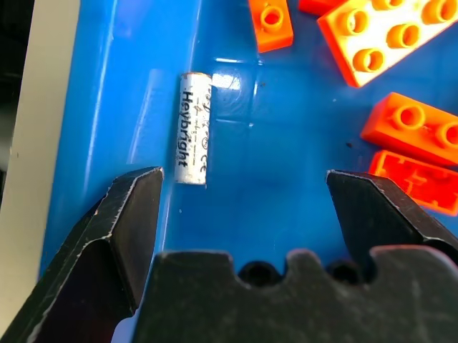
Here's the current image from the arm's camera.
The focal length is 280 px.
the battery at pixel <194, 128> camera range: 13 cm
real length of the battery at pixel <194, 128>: 5 cm
